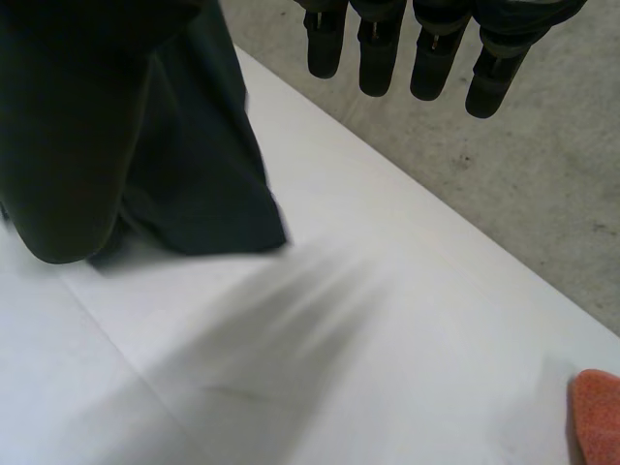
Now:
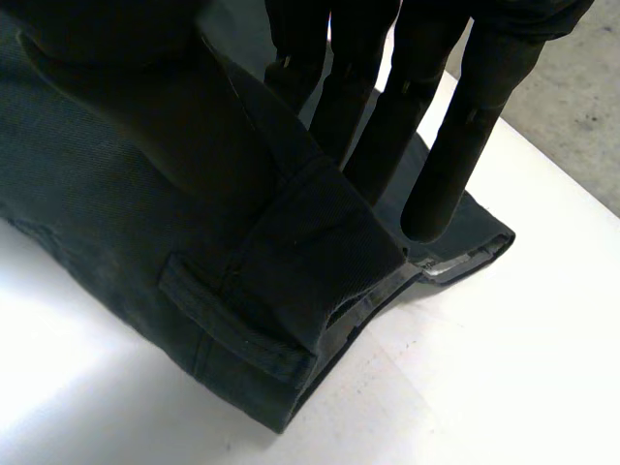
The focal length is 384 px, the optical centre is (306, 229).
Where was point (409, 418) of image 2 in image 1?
out of view
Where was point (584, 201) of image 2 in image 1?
[468, 236]
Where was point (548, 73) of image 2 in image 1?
[422, 118]
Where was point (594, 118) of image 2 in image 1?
[467, 158]
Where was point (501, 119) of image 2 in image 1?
[389, 163]
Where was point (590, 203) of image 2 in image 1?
[473, 238]
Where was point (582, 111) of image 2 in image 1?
[456, 152]
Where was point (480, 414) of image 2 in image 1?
out of view
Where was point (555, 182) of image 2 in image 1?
[439, 222]
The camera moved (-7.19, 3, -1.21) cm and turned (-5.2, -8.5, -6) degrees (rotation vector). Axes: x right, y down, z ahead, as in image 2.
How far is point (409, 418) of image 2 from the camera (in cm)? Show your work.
Match in image 1: out of view, so can't triangulate
Estimated depth ≈ 20.2 cm
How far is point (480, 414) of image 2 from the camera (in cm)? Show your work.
Match in image 1: out of view, so can't triangulate
Estimated depth ≈ 22.1 cm
